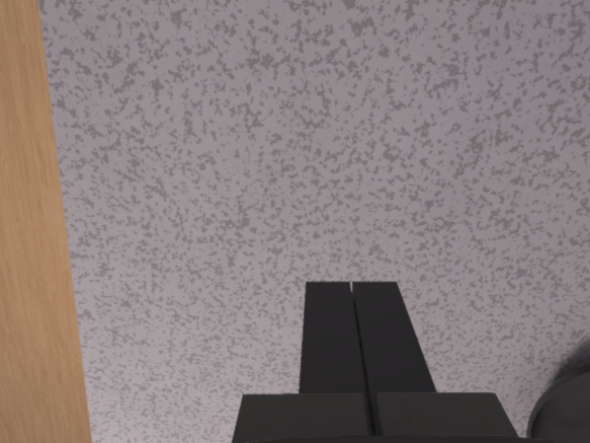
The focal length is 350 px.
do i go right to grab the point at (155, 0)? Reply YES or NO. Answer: NO
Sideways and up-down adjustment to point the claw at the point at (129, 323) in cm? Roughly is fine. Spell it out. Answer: left fifteen centimetres / down ten centimetres
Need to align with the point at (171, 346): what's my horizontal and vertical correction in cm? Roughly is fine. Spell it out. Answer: left twelve centimetres / down twelve centimetres
